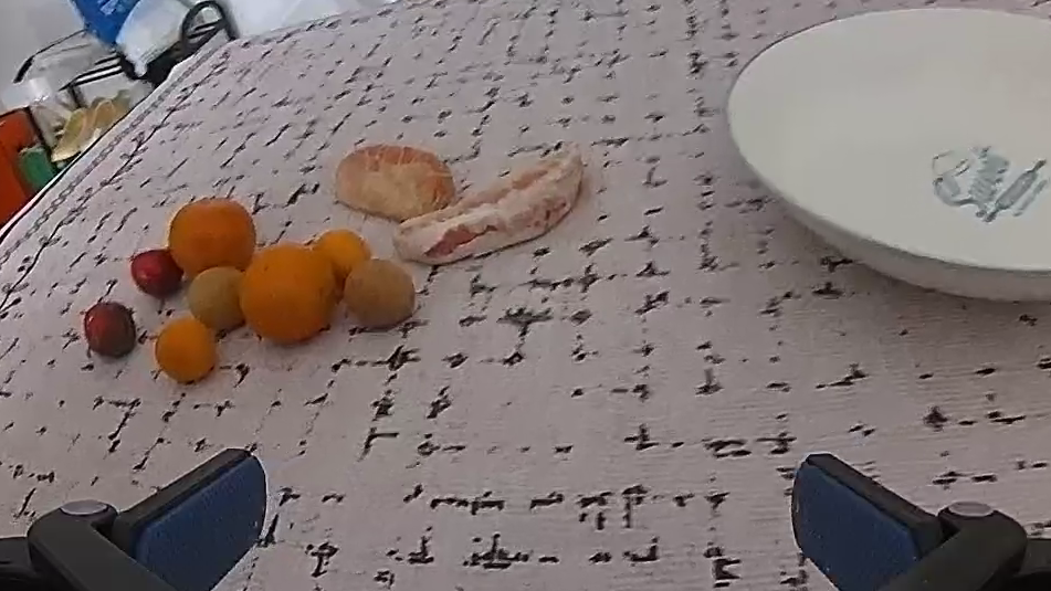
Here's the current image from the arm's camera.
The small round tan-brown fruit at (380, 292) is approximately 2.7 centimetres in width.
From the orange at (209, 232) to the white bowl at (970, 151) it is 32.9 centimetres.
